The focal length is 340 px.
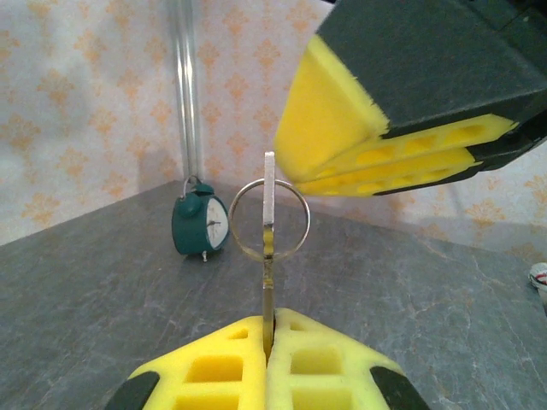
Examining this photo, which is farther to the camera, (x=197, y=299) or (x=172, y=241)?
(x=172, y=241)

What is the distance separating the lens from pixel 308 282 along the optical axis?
0.435m

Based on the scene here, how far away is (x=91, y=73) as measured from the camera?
58.3 cm

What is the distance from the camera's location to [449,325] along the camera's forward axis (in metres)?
0.363

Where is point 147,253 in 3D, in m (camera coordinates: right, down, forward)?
(-0.180, 0.070, 0.494)

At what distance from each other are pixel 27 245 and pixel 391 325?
526 millimetres

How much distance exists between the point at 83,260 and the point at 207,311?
0.219m

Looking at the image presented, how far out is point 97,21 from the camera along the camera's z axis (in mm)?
574

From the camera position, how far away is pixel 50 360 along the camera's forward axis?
0.313 m

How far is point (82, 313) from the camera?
37.3 centimetres

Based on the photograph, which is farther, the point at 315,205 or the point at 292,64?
the point at 315,205

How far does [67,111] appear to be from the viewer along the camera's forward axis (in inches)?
22.00

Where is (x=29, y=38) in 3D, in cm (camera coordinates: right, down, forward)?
(-35.4, -24.7, 49.2)

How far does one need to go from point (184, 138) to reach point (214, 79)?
15.6 cm

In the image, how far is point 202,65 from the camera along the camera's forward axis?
2.412 feet

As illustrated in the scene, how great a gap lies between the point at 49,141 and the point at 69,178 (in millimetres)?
70

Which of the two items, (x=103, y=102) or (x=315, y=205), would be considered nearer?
(x=103, y=102)
